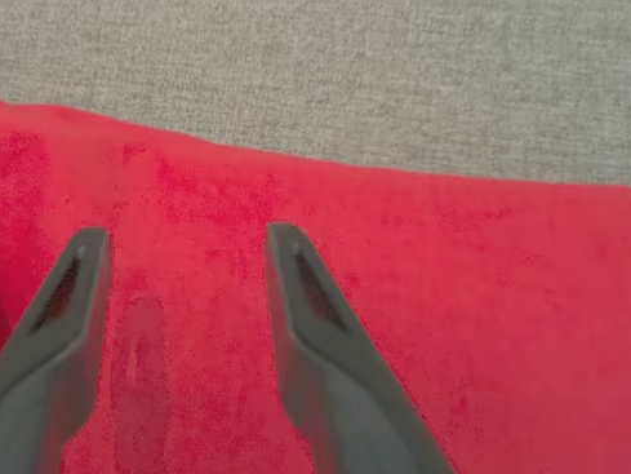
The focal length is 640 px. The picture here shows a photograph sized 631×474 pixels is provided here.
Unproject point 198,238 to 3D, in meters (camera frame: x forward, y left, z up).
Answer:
(0.164, 0.030, -0.001)

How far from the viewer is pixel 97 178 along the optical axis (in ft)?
0.53

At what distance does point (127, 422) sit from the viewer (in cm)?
15.7

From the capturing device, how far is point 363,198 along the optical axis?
165mm

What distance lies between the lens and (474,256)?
0.16m

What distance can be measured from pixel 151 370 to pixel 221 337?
0.77 inches

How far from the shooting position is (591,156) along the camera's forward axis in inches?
6.67

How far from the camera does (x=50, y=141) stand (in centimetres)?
15.6

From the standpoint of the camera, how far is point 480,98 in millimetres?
174

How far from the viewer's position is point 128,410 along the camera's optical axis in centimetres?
15.8

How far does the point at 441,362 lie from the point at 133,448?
7.6cm

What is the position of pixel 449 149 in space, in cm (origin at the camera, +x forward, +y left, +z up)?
(17.0, -3.2, 2.2)

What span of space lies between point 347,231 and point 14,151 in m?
0.09

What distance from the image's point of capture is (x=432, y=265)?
16.0cm

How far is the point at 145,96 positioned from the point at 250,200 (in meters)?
0.04

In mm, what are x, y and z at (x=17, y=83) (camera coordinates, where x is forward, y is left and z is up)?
(177, 89, 46)

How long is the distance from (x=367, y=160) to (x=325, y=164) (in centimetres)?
1.1
